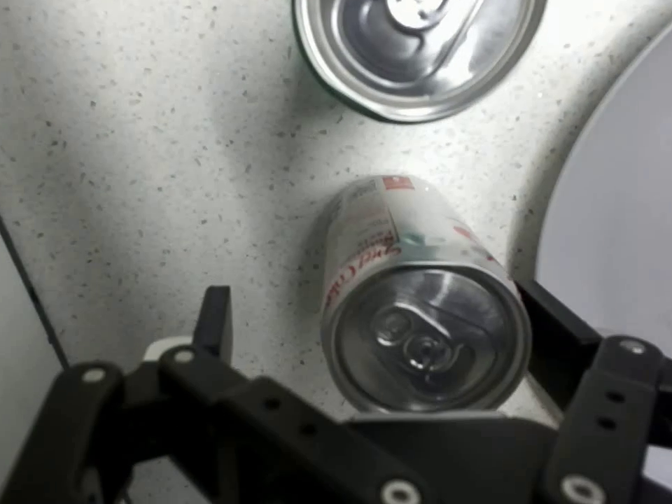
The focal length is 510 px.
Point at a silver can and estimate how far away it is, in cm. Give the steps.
Pixel: (425, 320)
Endpoints: (324, 293), (517, 293)
Span in the image = 517 - 324 = 193 px
Real span ~ 5.1 cm
Distance = focal length * real span / span in the image = 510 * 5.1 / 193 = 13.5 cm
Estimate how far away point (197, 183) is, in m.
0.237
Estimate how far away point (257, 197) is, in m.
0.237
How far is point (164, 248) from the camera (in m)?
0.250
